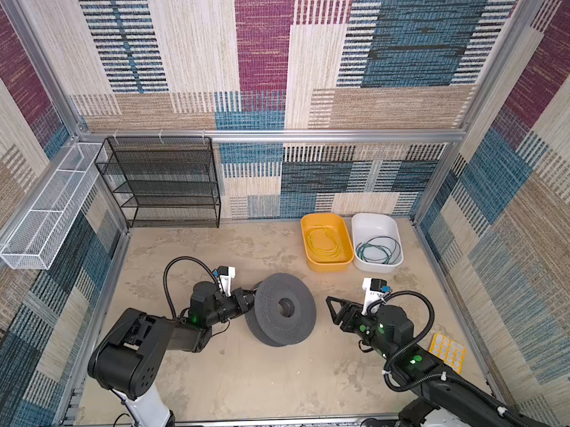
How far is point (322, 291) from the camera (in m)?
1.03
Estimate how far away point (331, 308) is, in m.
0.77
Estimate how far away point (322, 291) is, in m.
1.03
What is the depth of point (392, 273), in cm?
106.4
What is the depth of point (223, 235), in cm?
120.6
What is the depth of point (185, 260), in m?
0.83
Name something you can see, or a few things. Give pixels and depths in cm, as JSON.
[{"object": "green cable", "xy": [378, 250], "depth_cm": 113.1}, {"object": "yellow plastic bin", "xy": [326, 243], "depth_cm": 115.0}, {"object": "white plastic bin", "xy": [377, 238], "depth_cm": 114.1}]
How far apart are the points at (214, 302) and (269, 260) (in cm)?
39.0
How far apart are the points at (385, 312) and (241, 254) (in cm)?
60.4
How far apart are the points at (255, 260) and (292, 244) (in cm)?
15.5
